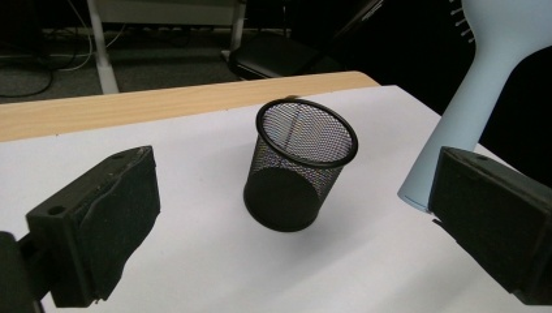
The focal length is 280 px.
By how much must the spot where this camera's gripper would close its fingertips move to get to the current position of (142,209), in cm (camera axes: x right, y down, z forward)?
(-4.5, 1.2, -3.7)

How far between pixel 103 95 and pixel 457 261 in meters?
0.490

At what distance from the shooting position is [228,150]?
0.344m

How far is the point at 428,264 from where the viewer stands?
0.289m

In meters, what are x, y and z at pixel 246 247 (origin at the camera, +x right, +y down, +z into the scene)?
(-0.027, 0.082, 0.258)

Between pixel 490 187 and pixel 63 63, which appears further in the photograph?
pixel 63 63

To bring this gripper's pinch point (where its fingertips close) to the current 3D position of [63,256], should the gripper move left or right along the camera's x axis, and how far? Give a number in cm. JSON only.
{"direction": "left", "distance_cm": 4.9}

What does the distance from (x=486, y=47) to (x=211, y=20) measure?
170.3 cm

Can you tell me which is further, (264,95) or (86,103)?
(264,95)

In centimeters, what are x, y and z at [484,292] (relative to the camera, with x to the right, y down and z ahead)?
(20.9, 13.6, 28.0)

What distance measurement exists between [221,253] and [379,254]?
0.157 m

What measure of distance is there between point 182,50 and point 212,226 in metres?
1.823

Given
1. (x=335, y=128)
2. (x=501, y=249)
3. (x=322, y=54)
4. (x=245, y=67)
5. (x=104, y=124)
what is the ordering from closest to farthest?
(x=501, y=249), (x=335, y=128), (x=104, y=124), (x=322, y=54), (x=245, y=67)

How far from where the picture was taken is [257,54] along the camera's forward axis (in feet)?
3.467

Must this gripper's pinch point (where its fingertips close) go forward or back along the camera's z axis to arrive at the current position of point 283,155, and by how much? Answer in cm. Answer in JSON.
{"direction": "forward", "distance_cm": 10.1}

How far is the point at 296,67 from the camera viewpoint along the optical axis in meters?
1.047

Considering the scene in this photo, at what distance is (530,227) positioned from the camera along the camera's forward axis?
0.203 feet

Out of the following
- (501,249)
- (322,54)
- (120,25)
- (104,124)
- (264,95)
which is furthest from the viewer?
(120,25)

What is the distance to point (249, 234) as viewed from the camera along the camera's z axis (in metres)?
0.269

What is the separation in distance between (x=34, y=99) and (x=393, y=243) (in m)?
1.538

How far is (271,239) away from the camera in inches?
10.60

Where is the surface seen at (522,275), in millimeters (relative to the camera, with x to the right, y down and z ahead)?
(56, 27, 64)

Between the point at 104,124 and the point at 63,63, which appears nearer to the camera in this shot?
the point at 104,124

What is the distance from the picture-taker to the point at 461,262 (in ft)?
0.986

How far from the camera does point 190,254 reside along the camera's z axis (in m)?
0.241

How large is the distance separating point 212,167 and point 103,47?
1430mm

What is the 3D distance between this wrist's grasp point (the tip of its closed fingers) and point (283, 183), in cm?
12.5
